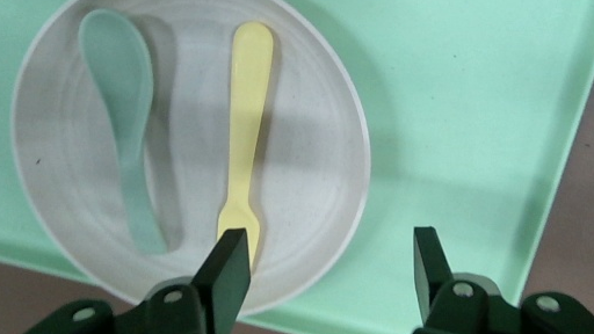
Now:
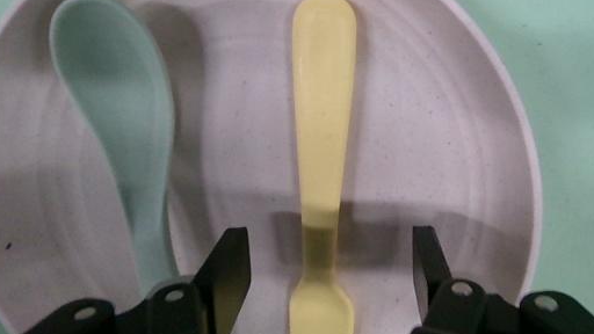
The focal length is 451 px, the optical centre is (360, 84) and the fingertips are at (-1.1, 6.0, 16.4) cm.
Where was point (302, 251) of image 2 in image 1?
[228, 184]
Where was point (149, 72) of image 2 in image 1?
[139, 61]
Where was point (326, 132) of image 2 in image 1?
[249, 112]
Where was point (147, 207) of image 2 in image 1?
[131, 145]
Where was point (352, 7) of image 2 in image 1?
[271, 33]
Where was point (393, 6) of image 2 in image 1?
[297, 36]
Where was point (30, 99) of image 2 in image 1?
[60, 68]
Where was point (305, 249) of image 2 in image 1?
[230, 184]
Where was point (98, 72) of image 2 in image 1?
[107, 59]
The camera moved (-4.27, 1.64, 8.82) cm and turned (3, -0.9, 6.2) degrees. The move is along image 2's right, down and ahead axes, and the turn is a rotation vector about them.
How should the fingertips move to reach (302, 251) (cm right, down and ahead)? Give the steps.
Same point in image 1: (228, 184)
Lens distortion: small
Without the rotation = (228, 184) rotated by (-3, 0.9, -6.2) degrees = (247, 222)
Disparity in x = 247 - 302 = -55 px
Pixels from centre = 247 - 360 = -113 px
Depth = (focal length × move right - pixels from centre × move ahead) / disparity = (451 × (-4.27) - (-113) × 8.82) / (-55) = (-1925.77 - (-996.66)) / (-55) = -929.11 / (-55) = 16.9 cm
Right of the camera = (x - centre x) × depth / focal length = (302 - 360) × 16.9 / 451 = -2.2 cm
Down from the camera = (y - centre y) × depth / focal length = (251 - 84) × 16.9 / 451 = 6.3 cm
Offset = (right, down, depth) - fingertips = (-2.2, 6.3, 16.9) - (-1.1, 6.0, 16.4) = (-1.1, 0.3, 0.5) cm
Between the fingers? maybe
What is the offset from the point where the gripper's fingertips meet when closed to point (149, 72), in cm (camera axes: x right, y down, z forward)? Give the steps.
Same point in image 1: (139, 61)
Lens distortion: small
Without the rotation = (139, 61) rotated by (-3, 0.9, -6.2) degrees = (148, 108)
Disparity in y = 108 - 72 = 36 px
Pixels from centre = 108 - 84 = 24 px
Depth = (focal length × move down - pixels from centre × move ahead) / disparity = (451 × 1.64 - 24 × 8.82) / 36 = (739.64 - 211.68) / 36 = 527.96 / 36 = 14.7 cm
Right of the camera = (x - centre x) × depth / focal length = (149 - 360) × 14.7 / 451 = -6.9 cm
Down from the camera = (y - centre y) × depth / focal length = (72 - 84) × 14.7 / 451 = -0.4 cm
Offset = (right, down, depth) - fingertips = (-6.9, -0.4, 14.7) - (-1.1, 6.0, 16.4) = (-5.8, -6.4, -1.7) cm
Between the fingers? no
